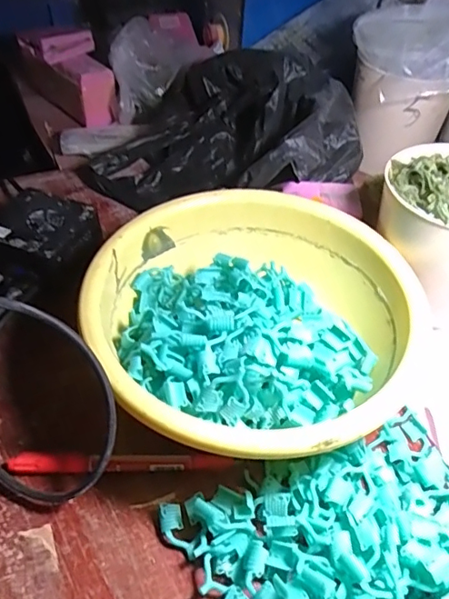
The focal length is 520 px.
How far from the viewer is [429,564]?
0.263m

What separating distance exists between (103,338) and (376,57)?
0.395 meters

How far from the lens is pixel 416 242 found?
0.377 meters

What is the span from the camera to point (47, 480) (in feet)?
1.113

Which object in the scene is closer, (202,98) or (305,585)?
(305,585)

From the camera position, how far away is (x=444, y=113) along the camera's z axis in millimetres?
554

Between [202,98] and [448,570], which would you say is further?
[202,98]

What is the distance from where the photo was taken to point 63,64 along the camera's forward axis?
0.667m

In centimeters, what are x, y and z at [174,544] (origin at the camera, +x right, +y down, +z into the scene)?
(-3.0, 14.5, 30.9)

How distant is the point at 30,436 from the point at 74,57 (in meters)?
0.522

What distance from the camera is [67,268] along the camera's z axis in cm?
43.6

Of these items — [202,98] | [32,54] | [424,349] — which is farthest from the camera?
[32,54]

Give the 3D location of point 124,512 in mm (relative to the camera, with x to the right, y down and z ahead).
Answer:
(-62, 132, 325)

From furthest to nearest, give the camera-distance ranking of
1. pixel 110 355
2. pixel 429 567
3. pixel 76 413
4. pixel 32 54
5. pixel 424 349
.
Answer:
pixel 32 54, pixel 424 349, pixel 76 413, pixel 110 355, pixel 429 567

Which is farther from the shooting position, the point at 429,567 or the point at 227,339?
the point at 227,339

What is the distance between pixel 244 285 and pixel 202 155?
0.732ft

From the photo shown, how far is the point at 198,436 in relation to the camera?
280mm

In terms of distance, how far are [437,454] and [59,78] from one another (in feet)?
2.109

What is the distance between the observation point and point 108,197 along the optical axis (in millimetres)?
555

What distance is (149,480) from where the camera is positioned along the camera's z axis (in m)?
0.338

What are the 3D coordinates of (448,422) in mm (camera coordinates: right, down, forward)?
(165, 90, 382)

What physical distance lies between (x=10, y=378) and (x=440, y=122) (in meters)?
0.496

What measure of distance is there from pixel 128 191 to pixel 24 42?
289 mm
